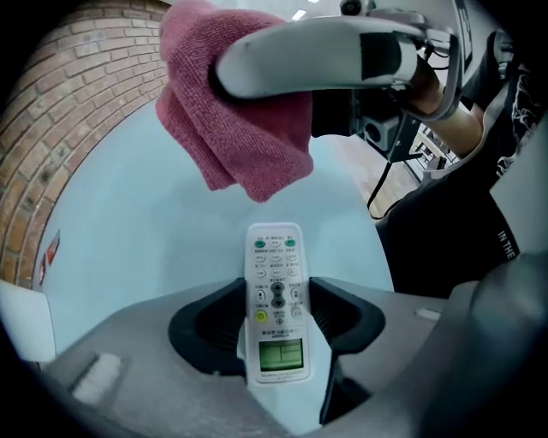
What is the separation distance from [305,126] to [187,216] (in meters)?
0.134

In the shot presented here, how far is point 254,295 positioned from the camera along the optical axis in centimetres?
6.5

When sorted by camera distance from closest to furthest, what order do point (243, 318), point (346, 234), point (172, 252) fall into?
point (243, 318) < point (172, 252) < point (346, 234)

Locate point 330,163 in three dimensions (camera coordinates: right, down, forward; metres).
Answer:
(0.085, -0.080, 0.185)

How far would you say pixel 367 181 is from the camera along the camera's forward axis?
5.329ft

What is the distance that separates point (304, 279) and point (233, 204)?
101 millimetres

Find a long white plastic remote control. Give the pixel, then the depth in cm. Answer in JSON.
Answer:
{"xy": [276, 300], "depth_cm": 6.4}

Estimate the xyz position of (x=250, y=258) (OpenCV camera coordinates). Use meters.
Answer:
(-0.016, 0.026, 0.074)

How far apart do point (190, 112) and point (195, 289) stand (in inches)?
4.86

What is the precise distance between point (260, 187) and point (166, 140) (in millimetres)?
261

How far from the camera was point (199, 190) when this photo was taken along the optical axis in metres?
0.137

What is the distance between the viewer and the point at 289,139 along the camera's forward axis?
0.249ft

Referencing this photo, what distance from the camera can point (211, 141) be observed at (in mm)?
60

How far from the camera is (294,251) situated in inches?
3.05

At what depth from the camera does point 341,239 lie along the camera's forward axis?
12.8cm

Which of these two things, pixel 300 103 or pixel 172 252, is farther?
pixel 172 252

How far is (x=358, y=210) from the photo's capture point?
150mm

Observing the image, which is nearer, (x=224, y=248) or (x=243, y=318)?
(x=243, y=318)
